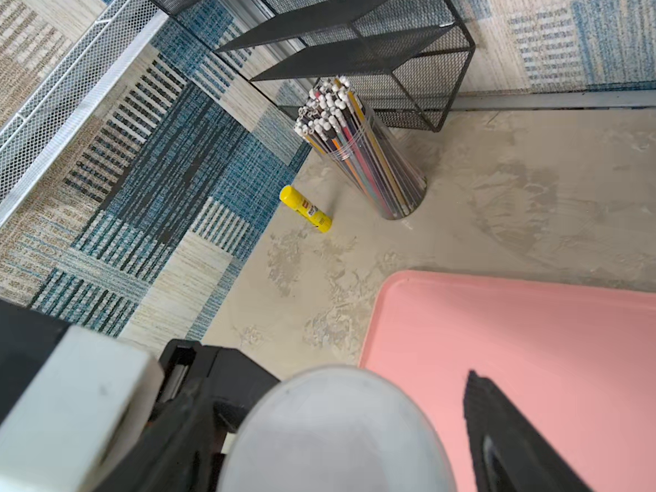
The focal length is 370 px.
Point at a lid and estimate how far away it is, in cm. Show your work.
Location: (332, 450)
Endpoints: (230, 446), (443, 446)
Apparent span = 443 - 230 = 213 px
Physical span ≈ 5.0 cm
Depth = focal length × physical span / apparent span = 370 × 5.0 / 213 = 8.7 cm
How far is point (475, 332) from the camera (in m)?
0.377
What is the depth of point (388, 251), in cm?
50.7
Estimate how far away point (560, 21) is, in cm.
41.4
